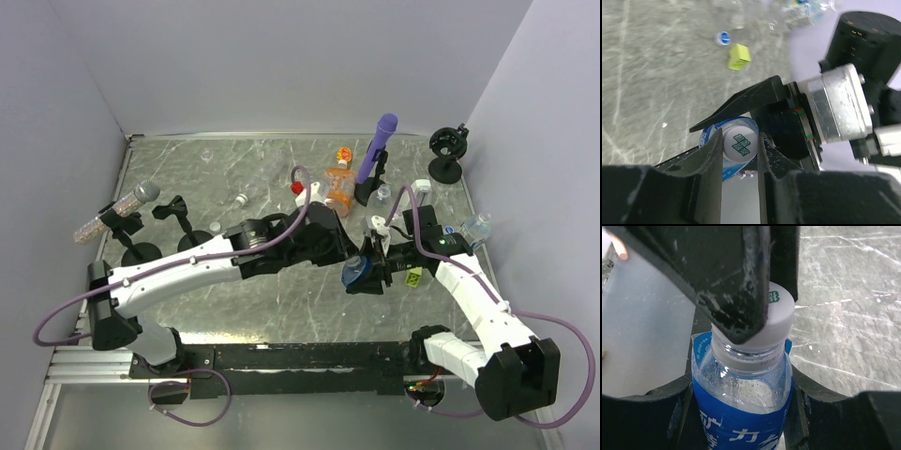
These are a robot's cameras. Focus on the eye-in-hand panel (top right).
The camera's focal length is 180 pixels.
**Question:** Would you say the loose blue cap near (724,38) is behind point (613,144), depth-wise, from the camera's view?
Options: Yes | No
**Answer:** Yes

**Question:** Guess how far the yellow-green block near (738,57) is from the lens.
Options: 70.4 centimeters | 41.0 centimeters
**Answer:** 41.0 centimeters

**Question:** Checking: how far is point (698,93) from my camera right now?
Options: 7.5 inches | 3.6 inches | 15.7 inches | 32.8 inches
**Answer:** 15.7 inches

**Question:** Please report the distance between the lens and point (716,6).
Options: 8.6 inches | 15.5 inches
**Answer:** 15.5 inches

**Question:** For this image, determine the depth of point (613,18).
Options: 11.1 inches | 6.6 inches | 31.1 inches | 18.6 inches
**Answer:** 11.1 inches

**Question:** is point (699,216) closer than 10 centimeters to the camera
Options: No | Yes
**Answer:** Yes

